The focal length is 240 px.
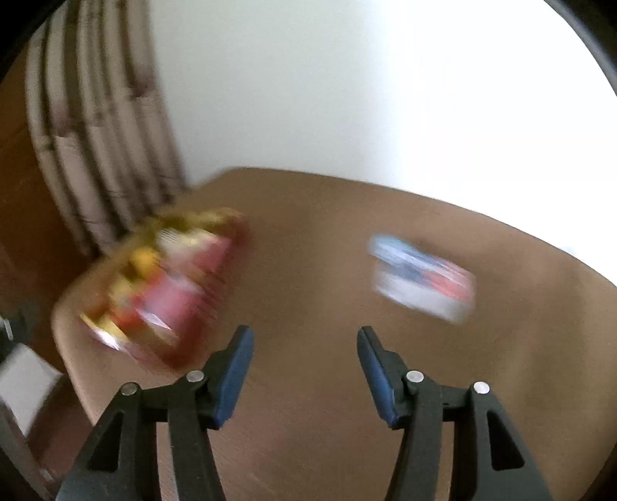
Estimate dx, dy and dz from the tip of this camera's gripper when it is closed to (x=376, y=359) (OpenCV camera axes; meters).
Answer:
(0.027, 0.000, -0.044)

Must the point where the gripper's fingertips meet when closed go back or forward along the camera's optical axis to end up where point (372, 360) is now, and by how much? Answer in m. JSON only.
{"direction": "back", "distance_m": 0.041}

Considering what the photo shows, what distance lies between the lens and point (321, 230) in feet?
1.18

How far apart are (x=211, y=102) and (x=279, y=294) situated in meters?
0.59

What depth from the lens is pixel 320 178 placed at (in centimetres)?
50.0

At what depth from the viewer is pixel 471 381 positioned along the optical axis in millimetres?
168

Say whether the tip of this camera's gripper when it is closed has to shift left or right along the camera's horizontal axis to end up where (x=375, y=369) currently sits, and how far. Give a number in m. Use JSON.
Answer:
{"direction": "right", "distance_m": 0.026}

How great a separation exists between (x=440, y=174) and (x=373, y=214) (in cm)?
17.1

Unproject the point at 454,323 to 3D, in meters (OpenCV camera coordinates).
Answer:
(0.162, 0.063, 0.218)

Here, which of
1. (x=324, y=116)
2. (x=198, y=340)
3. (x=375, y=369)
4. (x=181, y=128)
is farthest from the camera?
(x=181, y=128)

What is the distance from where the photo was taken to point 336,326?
0.777 ft

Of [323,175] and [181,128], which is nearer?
[323,175]

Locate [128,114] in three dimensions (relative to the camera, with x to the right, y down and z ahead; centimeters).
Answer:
(-58.5, -50.5, 49.3)

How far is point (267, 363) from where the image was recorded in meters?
0.21

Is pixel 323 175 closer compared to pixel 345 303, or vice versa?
pixel 345 303

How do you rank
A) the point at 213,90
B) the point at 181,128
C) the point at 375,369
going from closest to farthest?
the point at 375,369
the point at 213,90
the point at 181,128

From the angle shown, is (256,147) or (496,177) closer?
(496,177)

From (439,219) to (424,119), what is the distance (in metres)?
0.18

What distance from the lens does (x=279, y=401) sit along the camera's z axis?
18.3 centimetres

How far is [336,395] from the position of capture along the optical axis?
18.4 centimetres

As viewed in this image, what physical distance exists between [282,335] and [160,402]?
0.18m

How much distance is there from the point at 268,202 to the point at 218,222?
0.402ft

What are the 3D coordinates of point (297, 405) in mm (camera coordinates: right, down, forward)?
(-8, 120, 180)

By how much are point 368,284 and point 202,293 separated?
0.20 metres

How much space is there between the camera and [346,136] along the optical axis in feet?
1.41

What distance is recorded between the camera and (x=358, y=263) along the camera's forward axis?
11.81 inches

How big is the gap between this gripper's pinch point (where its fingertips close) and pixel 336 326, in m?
0.11
